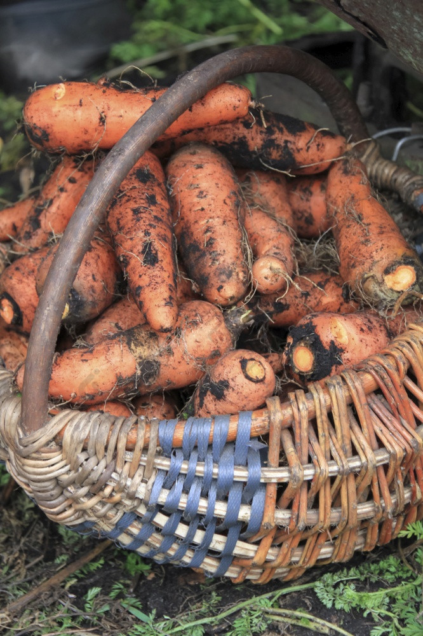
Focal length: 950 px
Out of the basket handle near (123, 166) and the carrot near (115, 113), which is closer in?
The basket handle.
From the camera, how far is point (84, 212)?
60.6 cm.
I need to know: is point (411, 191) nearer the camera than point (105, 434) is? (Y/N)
N.
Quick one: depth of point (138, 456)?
60.9 cm.
